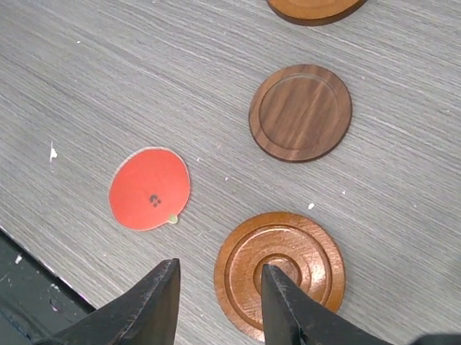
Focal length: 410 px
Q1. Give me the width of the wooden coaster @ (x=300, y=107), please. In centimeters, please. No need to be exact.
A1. Roughly 9 centimeters.

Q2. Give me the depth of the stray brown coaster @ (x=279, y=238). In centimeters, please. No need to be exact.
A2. It's roughly 34 centimeters from the lens.

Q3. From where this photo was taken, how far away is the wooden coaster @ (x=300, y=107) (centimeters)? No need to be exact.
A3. 36 centimeters, roughly.

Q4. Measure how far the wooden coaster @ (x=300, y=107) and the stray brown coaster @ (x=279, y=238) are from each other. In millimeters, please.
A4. Around 118 millimeters, point to point.

